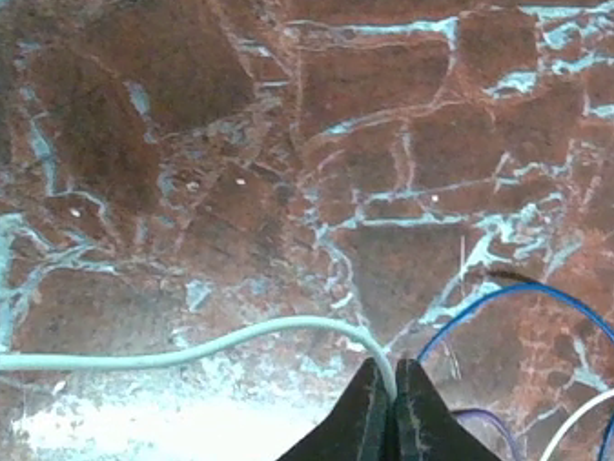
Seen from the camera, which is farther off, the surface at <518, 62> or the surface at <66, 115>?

It's the surface at <518, 62>.

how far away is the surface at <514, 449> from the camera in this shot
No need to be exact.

239 millimetres.

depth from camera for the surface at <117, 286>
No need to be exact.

Somewhere near 191 millimetres.

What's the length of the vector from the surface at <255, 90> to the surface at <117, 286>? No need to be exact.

62 millimetres

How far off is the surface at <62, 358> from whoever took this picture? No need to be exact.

190 millimetres from the camera.

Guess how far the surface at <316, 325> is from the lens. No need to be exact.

The surface at <316, 325> sits about 209 millimetres away.

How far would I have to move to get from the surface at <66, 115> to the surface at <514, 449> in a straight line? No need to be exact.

Roughly 176 millimetres.

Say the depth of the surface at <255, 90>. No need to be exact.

Around 191 millimetres.

